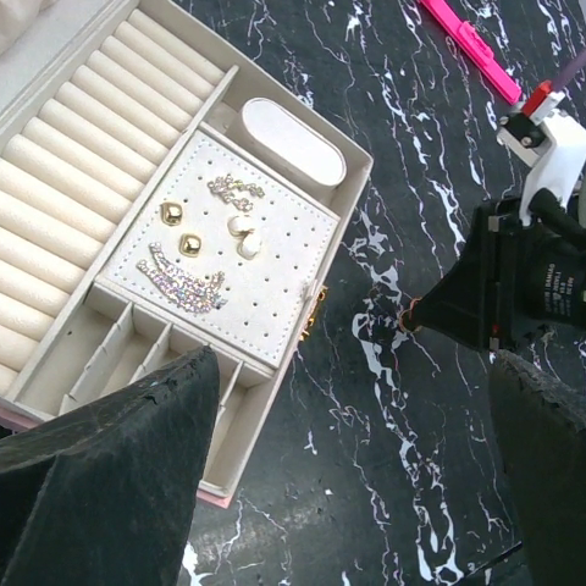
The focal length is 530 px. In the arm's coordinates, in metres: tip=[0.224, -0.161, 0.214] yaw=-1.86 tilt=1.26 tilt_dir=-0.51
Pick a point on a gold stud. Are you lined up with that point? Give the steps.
Gold stud: at (192, 241)
Going straight down, the gripper lands at: (160, 417)
Error right in the picture ≈ -0.014 m, after correcting for the viewing angle (in raw pixels, the point is right of the landing spot)
Error up in the picture ≈ 0.081 m
Picture right, in the arm's axes = (cos(yaw), sin(yaw)) = (cos(-1.86), sin(-1.86)) = (-0.285, -0.958)
Picture up, in the arm's axes = (-sin(yaw), cos(yaw)) = (0.958, -0.285)
Move = error right × picture right + error up × picture up = -0.014 × (-0.285, -0.958) + 0.081 × (0.958, -0.285) = (0.082, -0.010) m
Goal = tip + move = (0.224, -0.161) + (0.082, -0.010) = (0.306, -0.171) m
Distance to move = √(0.082² + (-0.010)²) = 0.083 m
Lined up (within 0.02 m)? 0.083 ≥ 0.02, so no
